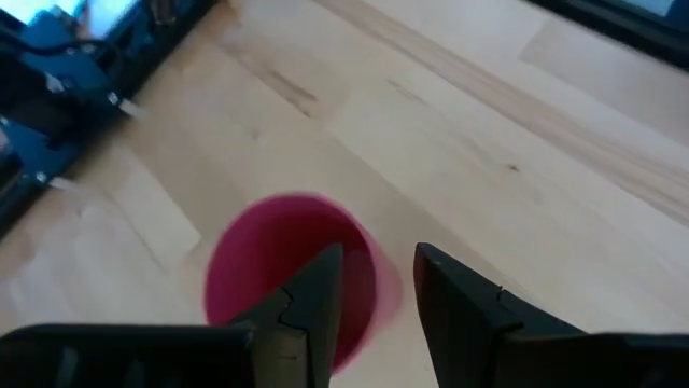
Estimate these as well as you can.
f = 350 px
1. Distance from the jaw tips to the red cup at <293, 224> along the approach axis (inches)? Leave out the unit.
2.4
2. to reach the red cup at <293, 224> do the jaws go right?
No
